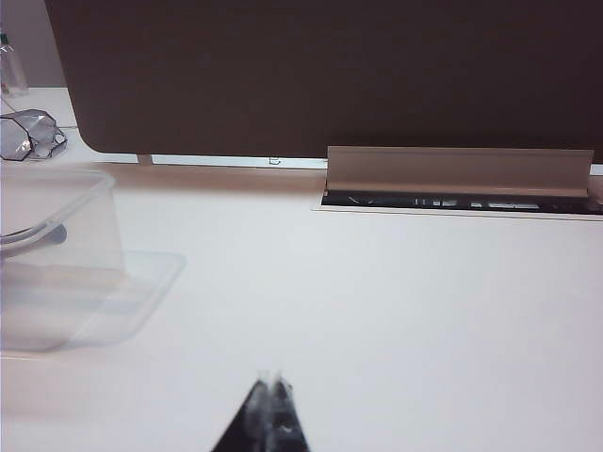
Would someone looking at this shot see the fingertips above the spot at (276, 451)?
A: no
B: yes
B
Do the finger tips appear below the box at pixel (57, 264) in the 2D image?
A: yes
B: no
A
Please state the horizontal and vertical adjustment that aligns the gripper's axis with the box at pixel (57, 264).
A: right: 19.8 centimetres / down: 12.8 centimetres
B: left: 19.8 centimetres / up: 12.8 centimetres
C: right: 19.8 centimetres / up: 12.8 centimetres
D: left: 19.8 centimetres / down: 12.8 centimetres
D
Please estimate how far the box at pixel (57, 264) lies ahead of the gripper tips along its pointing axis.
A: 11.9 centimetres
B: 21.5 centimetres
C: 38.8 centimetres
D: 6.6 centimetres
B
